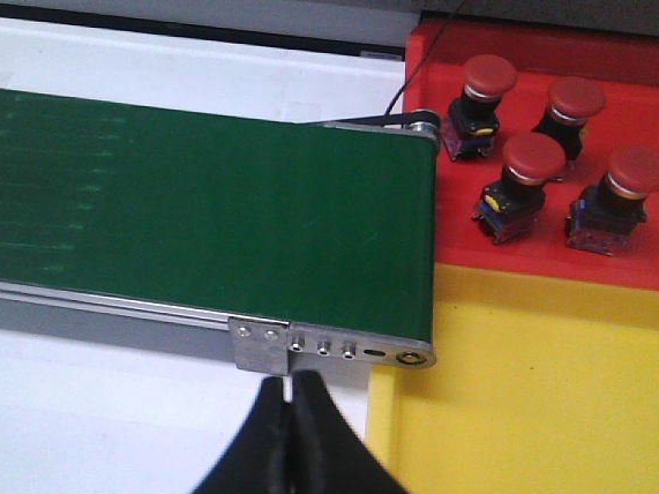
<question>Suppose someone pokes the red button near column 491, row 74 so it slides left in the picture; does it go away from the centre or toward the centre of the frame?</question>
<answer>toward the centre</answer>
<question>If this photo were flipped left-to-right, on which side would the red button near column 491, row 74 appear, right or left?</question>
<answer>left</answer>
